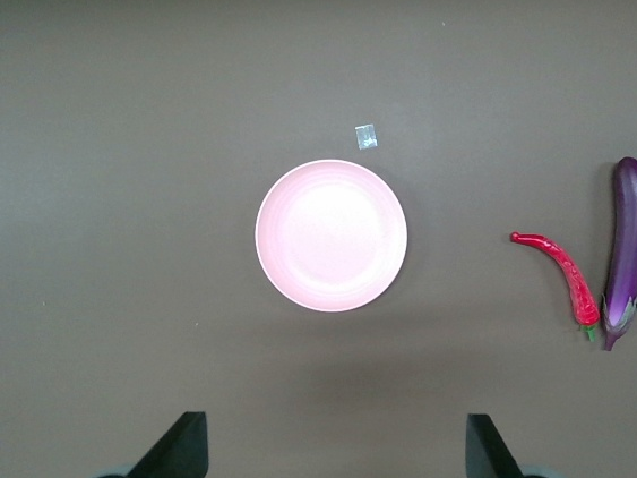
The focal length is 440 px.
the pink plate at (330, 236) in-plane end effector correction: left: 4cm; up: 5cm
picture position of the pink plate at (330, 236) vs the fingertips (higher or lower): higher
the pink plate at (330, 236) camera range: 59cm
